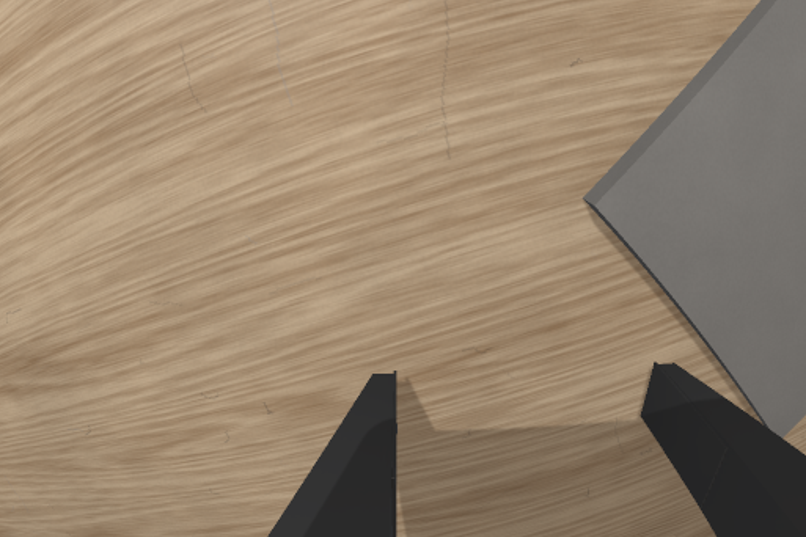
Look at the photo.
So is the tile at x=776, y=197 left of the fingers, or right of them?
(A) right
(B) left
A

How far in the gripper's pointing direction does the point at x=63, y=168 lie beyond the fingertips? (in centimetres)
0.6 centimetres.

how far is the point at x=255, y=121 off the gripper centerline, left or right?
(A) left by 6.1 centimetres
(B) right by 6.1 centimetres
A

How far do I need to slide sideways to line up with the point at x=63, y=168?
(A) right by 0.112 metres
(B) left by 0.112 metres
B

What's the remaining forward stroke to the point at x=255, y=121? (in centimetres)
0.6 centimetres.

